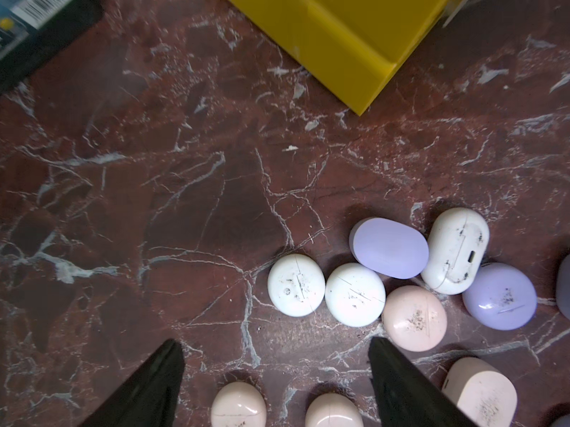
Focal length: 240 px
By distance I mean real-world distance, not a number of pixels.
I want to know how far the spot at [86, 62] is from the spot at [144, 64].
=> 6 centimeters
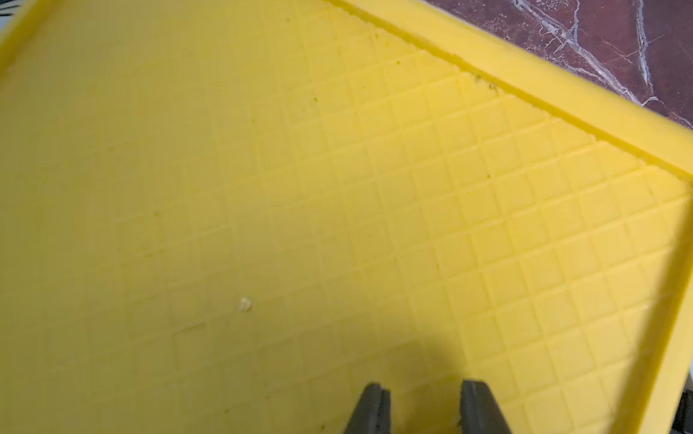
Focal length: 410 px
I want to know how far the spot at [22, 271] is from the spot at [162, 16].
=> 8 centimeters
